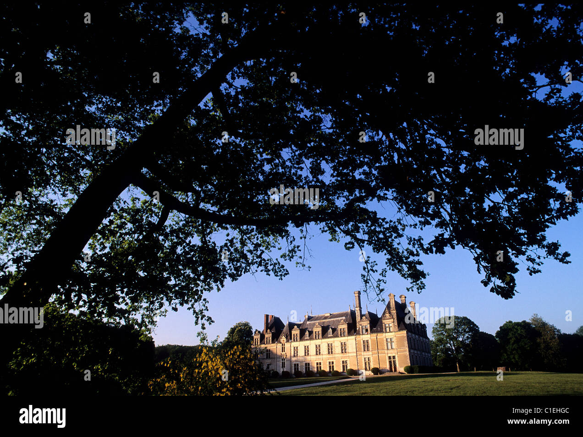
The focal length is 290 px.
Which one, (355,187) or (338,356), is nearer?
(355,187)

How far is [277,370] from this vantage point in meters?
62.7

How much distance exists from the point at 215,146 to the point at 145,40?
3.91 m

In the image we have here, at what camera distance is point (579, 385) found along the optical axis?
22.1 meters

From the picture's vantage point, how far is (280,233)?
1265 centimetres

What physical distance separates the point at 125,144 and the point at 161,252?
16.0 feet

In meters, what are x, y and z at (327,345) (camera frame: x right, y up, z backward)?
(7.66, -26.92, -60.44)

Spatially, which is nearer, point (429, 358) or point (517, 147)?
point (517, 147)

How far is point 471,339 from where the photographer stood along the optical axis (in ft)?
236

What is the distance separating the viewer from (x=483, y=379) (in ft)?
90.4

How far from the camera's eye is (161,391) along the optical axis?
1085 cm

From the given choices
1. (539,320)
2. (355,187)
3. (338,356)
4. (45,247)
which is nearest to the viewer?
(45,247)

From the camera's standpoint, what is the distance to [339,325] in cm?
6007

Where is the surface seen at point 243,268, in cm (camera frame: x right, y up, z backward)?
(-233, -244, -1397)

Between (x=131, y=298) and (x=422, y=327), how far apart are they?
226ft

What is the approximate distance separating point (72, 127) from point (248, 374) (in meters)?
10.9

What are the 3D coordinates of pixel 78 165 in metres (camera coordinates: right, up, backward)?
(-8.31, 2.07, -11.23)

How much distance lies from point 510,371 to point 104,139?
76.9 metres

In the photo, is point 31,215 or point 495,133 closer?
point 495,133

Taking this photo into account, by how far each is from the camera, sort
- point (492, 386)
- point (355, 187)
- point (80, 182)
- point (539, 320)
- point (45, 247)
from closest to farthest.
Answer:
point (45, 247)
point (355, 187)
point (80, 182)
point (492, 386)
point (539, 320)

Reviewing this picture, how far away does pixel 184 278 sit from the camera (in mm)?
12840

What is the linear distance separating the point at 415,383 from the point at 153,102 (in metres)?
29.7

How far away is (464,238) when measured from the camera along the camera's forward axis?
23.9 feet
